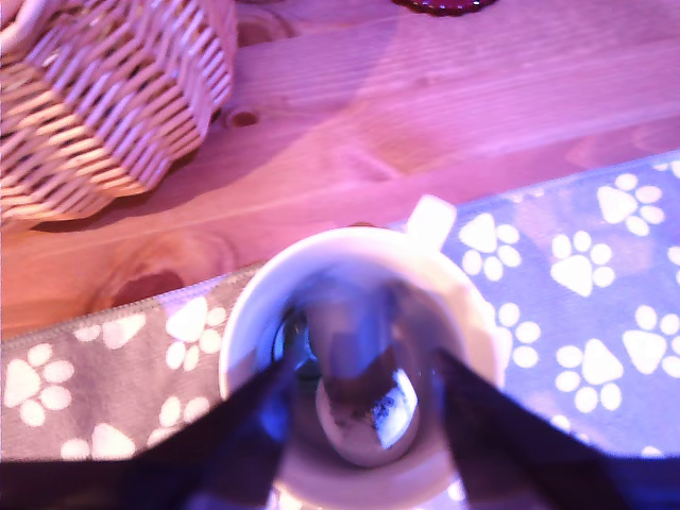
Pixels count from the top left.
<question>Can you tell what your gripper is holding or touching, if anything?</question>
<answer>Not clearly; the view there is blurred.</answer>
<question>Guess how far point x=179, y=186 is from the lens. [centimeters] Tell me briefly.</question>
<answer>The depth is 23.8 centimeters.</answer>
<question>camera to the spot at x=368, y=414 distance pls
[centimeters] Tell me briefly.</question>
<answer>I'd estimate 15.7 centimeters.</answer>
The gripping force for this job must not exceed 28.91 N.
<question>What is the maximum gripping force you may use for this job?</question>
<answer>The maximum gripping force is 28.91 N.</answer>
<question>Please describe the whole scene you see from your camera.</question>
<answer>A white cup stands on a cloth with white paw prints, on a wooden surface, with a shiny rounded shape visible inside it. A woven wicker basket is at the upper left, and part of a dark red object shows at the top edge. Dark, blurry gripper fingers reach in from the bottom, and the lighting is pinkish and blue.</answer>
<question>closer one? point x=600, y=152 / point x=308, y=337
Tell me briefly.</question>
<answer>Point x=308, y=337, I think.</answer>
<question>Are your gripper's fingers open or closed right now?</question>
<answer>They look at least partly open.</answer>
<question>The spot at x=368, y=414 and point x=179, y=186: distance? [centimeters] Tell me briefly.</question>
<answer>Straight line: 14.9 centimeters.</answer>
